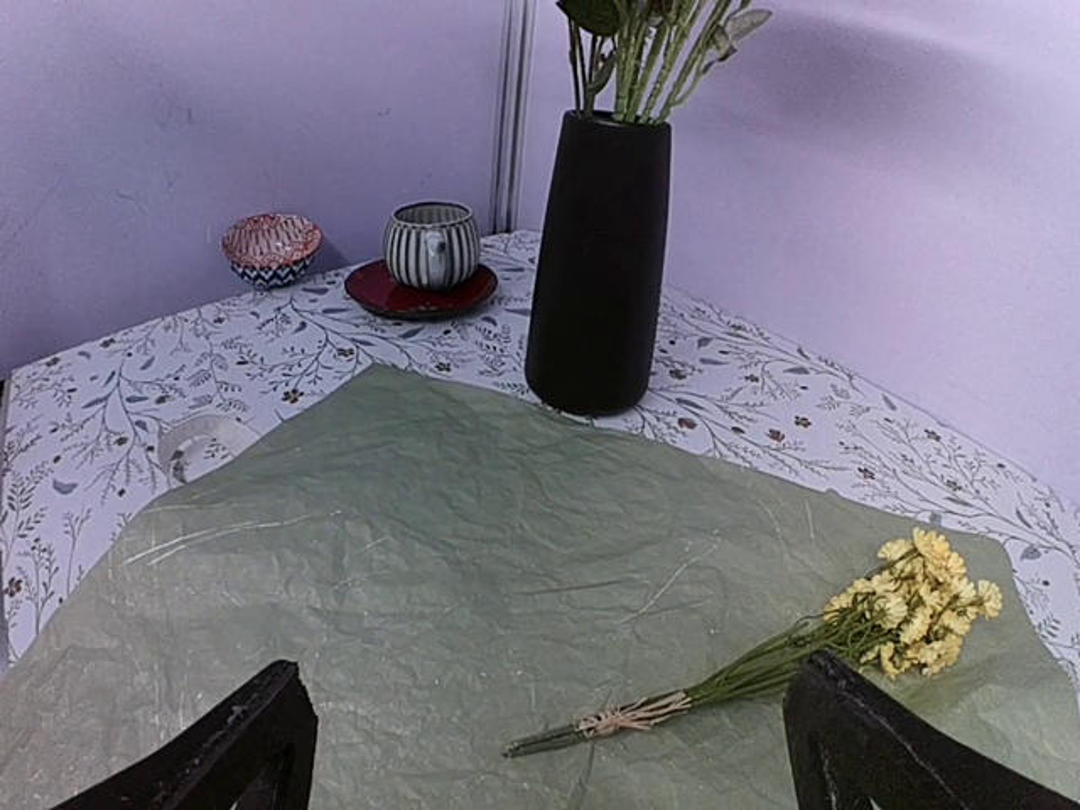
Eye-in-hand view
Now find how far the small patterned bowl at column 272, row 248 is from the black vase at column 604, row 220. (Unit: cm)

Roughly 46.3 centimeters in a straight line.

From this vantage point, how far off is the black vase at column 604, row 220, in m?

About 0.352 meters.

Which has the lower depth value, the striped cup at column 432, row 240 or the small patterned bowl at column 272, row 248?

The striped cup sits closer.

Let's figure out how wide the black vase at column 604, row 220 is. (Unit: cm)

Around 8.6 centimeters, I'd say.

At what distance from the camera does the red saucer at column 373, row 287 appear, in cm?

Roughly 56.8 centimeters from the viewpoint.

